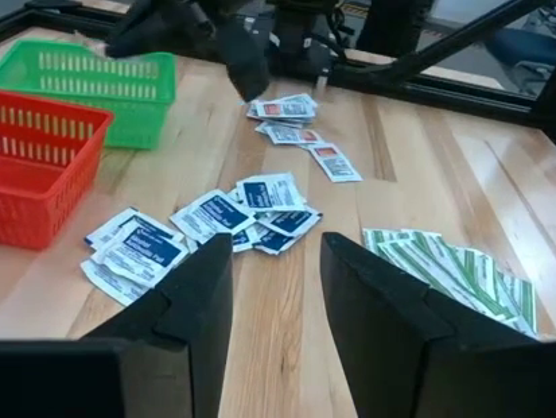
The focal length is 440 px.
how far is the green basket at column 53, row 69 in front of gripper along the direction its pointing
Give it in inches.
14.0 in
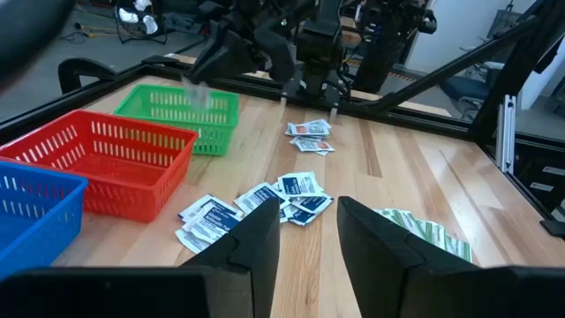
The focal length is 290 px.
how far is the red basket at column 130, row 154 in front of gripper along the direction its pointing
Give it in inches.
9.5 in
